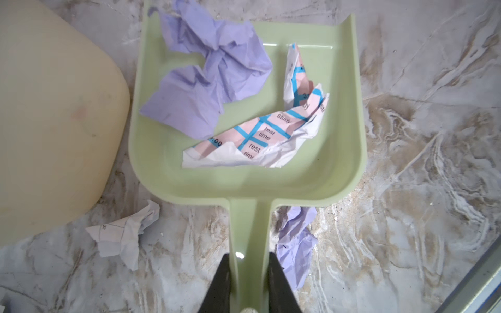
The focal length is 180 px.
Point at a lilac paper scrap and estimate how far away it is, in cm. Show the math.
Pixel: (296, 239)
Endpoints: (277, 244), (312, 249)
Apparent size = √((312 − 277)² + (249 − 244)²) = 35 px
Actual size ≈ 3.4 cm
Distance = focal length × actual size ÷ apparent size = 180 × 3.4 ÷ 35 = 17.5 cm
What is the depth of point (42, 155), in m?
0.124
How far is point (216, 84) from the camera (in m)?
0.105
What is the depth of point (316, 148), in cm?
11.8
